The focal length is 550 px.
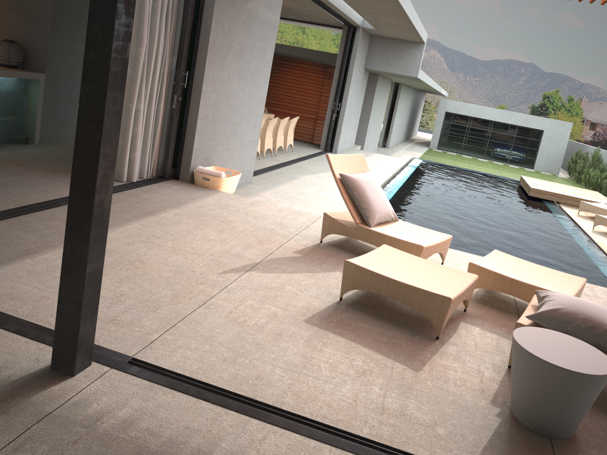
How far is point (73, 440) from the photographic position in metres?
2.10

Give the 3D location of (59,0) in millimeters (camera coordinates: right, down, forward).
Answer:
(-3045, -2821, 6729)

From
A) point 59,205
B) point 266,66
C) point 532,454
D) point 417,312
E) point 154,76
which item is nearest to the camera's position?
point 532,454

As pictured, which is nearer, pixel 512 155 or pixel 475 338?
pixel 475 338

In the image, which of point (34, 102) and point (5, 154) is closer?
point (5, 154)

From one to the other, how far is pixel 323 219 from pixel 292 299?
1.49m

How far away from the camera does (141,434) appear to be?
7.22ft

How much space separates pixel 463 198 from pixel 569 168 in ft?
64.6

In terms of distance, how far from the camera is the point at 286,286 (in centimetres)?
401

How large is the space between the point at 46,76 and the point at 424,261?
538cm

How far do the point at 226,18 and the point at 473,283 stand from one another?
4330 mm

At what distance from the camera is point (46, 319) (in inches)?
116

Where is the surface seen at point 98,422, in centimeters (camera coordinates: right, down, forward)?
(-80, 76, 222)

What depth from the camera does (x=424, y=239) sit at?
492 centimetres

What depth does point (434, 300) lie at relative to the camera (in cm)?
357

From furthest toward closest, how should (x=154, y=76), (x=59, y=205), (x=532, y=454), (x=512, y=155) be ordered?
(x=512, y=155)
(x=154, y=76)
(x=59, y=205)
(x=532, y=454)

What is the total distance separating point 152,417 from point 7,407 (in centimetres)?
55

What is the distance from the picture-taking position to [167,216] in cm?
511

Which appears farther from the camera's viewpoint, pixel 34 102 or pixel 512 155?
pixel 512 155

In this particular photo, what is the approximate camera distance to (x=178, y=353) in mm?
2855

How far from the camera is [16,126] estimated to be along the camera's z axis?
688 cm

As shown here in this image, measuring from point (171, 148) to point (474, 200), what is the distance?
6.96 meters

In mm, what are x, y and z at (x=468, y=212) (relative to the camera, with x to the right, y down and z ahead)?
(2943, -276, 9864)
